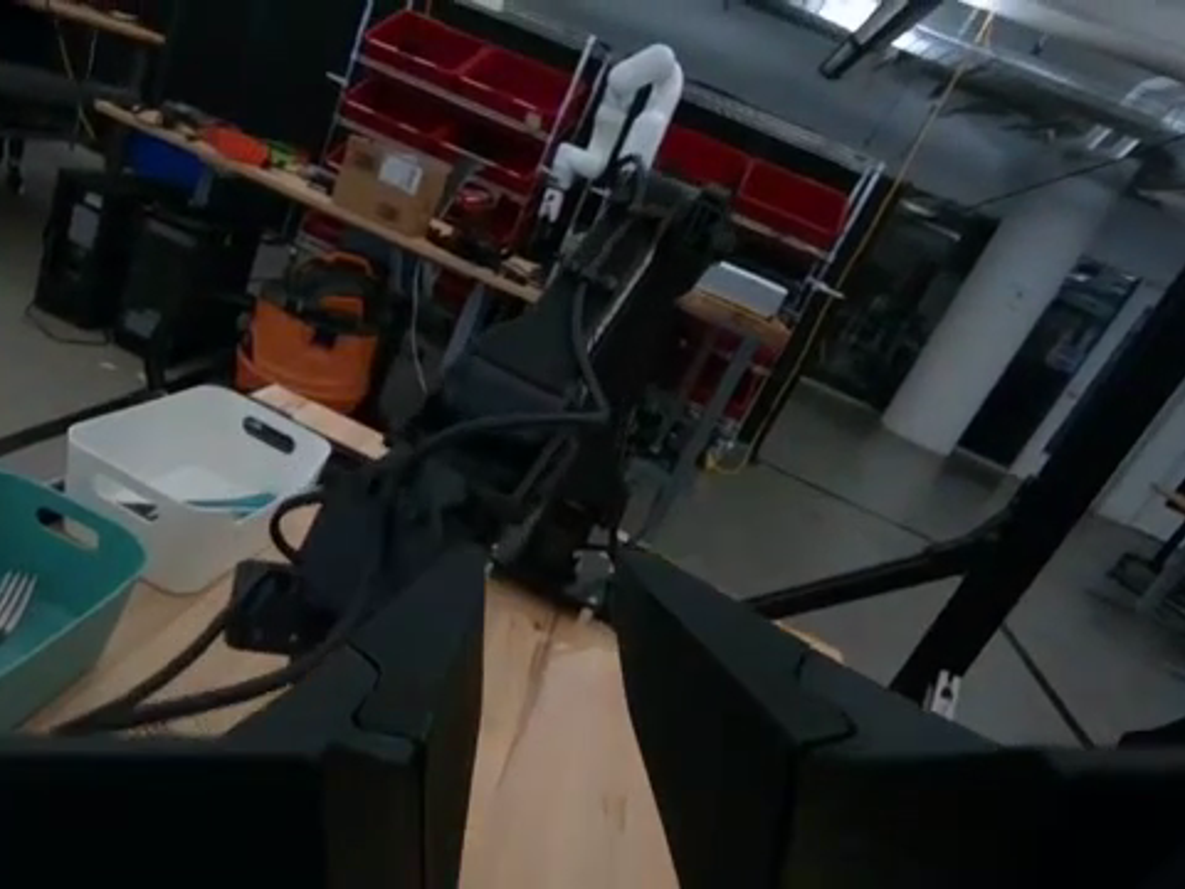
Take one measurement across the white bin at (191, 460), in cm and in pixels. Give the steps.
Actual size ≈ 15.6 cm
Edges: (141, 406), (267, 544)
Size in pixels = √((267 - 141)² + (544 - 406)²) = 187 px
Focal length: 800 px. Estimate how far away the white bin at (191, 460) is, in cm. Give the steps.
Distance = focal length × actual size / size in pixels = 800 × 15.6 / 187 = 66.7 cm
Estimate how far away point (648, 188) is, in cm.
49.8
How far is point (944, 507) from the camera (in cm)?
493.5
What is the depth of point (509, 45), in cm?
419.5
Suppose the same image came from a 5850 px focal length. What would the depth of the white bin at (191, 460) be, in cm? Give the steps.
Distance = focal length × actual size / size in pixels = 5850 × 15.6 / 187 = 488.0 cm
